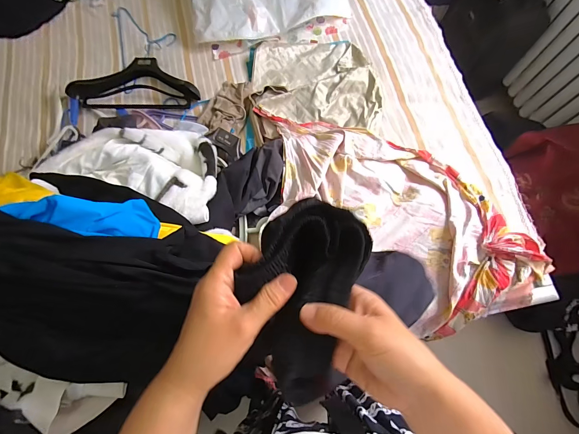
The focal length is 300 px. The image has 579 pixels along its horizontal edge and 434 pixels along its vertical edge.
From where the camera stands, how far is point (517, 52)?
51.20 inches

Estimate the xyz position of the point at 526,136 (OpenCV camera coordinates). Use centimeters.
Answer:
(80.8, -27.5, 102.0)

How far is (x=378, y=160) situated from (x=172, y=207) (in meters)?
0.554

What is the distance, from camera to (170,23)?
112.0 centimetres

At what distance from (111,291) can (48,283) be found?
94 millimetres

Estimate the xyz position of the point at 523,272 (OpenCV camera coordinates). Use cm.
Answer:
(59.8, 14.2, 76.5)

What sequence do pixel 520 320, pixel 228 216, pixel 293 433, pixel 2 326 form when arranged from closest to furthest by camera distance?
1. pixel 293 433
2. pixel 2 326
3. pixel 228 216
4. pixel 520 320

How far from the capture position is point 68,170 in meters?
0.679

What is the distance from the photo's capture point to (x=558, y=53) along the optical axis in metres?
1.155

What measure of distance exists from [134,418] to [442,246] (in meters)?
0.753

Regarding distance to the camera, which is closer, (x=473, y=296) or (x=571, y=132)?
(x=473, y=296)

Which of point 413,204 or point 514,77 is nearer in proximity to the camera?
point 413,204

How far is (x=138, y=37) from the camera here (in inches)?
43.82

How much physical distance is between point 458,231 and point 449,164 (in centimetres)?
20.6

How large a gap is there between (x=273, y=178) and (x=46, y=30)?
1146mm

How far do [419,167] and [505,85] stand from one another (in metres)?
0.993

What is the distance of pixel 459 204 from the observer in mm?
789

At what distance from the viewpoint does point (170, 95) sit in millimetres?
1009

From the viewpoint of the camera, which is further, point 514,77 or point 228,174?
point 514,77

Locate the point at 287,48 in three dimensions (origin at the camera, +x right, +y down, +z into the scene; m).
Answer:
(-0.007, -0.564, 0.998)

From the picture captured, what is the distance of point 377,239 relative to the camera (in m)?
0.785

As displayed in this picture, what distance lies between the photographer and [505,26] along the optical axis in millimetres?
1254

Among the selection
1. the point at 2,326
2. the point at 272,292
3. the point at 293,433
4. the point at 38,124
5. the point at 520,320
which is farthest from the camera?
the point at 520,320
